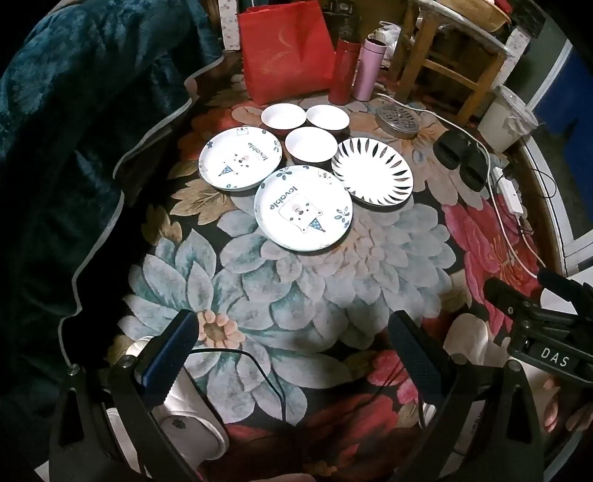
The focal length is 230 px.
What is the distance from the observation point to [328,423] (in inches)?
12.38

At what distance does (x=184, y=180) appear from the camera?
0.465 meters

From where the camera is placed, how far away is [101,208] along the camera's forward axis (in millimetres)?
271

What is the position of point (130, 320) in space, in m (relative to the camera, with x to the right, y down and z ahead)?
(-0.332, 0.145, 0.353)

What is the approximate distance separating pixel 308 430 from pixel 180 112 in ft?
2.162

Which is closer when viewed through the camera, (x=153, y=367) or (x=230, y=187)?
(x=153, y=367)

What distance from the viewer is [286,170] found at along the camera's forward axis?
1.456 ft

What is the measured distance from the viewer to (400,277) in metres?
0.415

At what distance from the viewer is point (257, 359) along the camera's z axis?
13.90 inches

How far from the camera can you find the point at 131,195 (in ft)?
1.458

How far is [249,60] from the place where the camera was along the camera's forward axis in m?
0.414

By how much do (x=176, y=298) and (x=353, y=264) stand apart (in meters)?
0.337

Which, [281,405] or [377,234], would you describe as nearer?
[281,405]

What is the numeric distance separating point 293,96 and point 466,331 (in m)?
0.759

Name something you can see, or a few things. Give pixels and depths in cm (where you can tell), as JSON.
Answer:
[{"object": "dark teal velvet cloth", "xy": [74, 148]}, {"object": "leaf-rimmed plate", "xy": [372, 171], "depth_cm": 49.8}]

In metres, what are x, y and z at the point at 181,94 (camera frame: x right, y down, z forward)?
(-0.230, -0.307, 0.339)

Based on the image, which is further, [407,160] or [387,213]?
[407,160]

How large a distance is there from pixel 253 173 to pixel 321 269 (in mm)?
248
